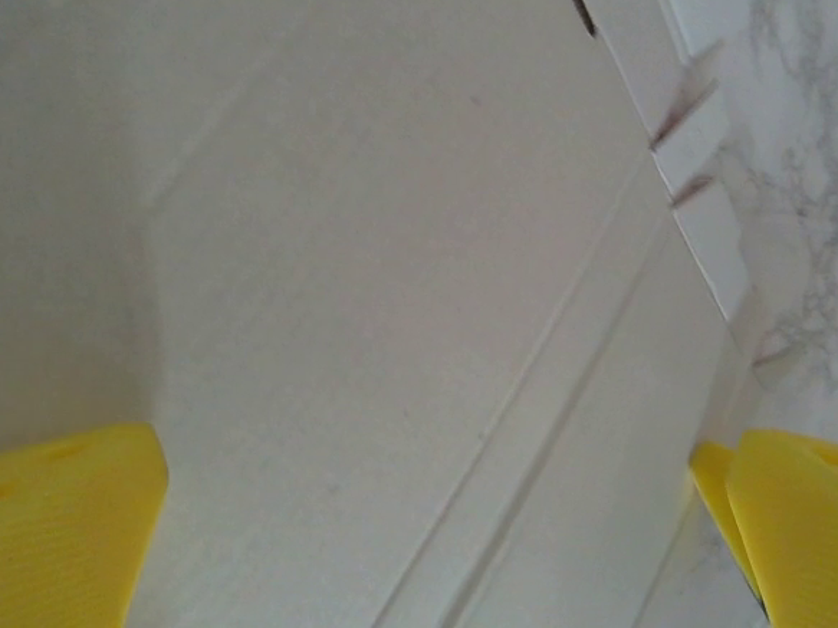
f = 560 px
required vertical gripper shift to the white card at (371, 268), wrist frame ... 15 mm up
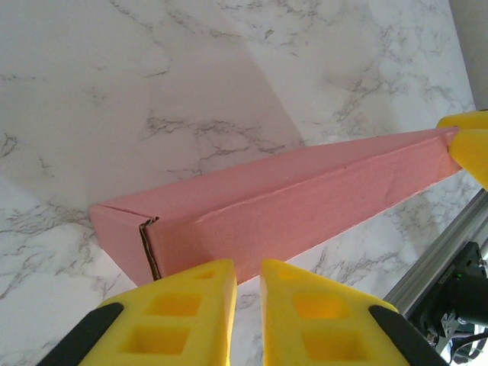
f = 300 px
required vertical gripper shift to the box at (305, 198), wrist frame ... 7 mm up
